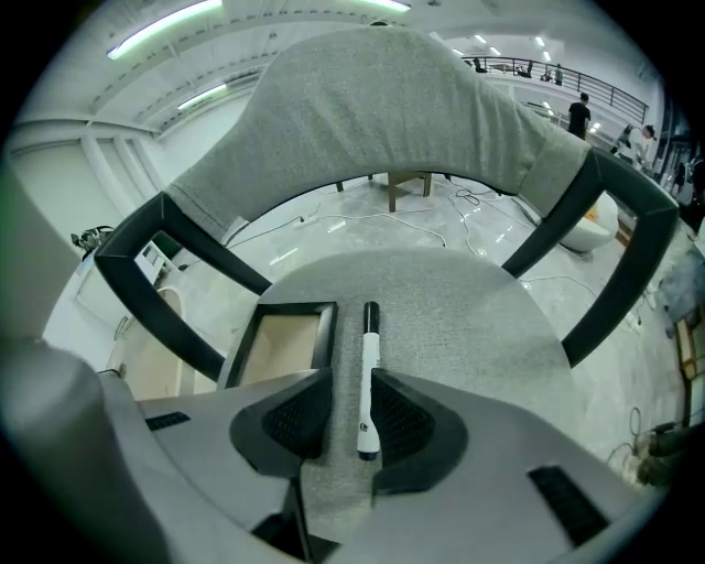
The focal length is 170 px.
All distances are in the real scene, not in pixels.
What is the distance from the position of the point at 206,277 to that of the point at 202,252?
54.69 inches

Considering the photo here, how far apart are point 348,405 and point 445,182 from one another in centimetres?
192.9

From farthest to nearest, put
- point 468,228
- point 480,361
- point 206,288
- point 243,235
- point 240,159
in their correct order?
point 243,235
point 206,288
point 468,228
point 240,159
point 480,361

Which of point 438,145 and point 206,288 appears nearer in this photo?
point 438,145

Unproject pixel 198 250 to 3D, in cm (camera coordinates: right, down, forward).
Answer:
(-19.7, -4.8, 16.7)

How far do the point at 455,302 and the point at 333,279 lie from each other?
0.522ft

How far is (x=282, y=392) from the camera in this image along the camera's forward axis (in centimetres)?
6.9

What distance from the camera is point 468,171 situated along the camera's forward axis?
189mm

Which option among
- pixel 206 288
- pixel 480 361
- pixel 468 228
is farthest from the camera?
pixel 206 288

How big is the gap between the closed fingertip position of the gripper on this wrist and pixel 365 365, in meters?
0.038

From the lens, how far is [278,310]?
0.197 metres

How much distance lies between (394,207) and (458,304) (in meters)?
1.133

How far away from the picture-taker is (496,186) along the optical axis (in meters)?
0.175

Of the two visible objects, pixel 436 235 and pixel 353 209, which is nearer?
pixel 436 235

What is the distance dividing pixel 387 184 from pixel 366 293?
1.687m

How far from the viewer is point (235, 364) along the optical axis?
154mm

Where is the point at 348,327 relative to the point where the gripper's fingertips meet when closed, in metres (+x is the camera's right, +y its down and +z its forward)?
(0.003, -0.010, 0.071)

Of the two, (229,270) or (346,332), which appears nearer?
(346,332)

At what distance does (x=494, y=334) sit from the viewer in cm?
13.9

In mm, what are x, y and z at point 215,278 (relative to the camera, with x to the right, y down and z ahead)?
(-1063, -76, 1080)

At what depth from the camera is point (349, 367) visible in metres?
0.148

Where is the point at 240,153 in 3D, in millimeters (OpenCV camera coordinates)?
(-152, -182, 165)

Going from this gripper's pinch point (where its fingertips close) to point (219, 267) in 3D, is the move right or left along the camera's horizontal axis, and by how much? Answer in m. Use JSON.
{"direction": "left", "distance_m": 0.183}

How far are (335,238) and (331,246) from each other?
8.1 centimetres

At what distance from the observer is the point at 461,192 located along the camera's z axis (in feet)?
4.001

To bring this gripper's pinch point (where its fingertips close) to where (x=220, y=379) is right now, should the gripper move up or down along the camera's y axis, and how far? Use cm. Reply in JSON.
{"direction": "down", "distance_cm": 6.1}

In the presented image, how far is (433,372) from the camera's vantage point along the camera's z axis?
0.131 m
